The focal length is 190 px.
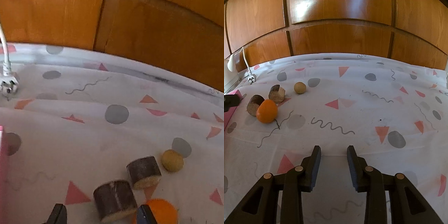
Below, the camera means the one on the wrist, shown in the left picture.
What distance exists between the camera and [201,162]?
23.9cm

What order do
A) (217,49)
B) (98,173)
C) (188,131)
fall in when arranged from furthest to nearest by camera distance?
(217,49), (188,131), (98,173)

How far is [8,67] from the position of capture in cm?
22.6

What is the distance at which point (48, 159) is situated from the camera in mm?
178

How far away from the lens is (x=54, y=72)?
11.99 inches

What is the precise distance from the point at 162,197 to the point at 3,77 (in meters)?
0.26

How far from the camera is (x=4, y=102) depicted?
227mm

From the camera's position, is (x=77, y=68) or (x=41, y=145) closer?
(x=41, y=145)

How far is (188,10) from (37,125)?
12.99 inches

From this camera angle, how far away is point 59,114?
0.714 feet

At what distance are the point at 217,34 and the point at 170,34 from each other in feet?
0.34

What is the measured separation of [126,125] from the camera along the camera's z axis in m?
0.24

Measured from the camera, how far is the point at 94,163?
0.624ft

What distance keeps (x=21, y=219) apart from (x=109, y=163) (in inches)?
4.25

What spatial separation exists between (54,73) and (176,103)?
21.7 centimetres

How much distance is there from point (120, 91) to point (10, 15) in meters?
0.26

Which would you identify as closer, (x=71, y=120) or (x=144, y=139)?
(x=71, y=120)

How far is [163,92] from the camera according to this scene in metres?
0.34

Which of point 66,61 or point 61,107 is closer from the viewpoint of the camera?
point 61,107

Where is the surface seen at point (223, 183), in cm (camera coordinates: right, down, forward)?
(16.4, 9.2, 22.3)

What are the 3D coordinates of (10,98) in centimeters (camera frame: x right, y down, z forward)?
(-14.0, -2.6, 23.7)

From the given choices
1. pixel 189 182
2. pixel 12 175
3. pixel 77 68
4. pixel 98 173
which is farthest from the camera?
pixel 77 68

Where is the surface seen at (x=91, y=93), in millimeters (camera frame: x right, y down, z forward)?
(-30, -28, 280)
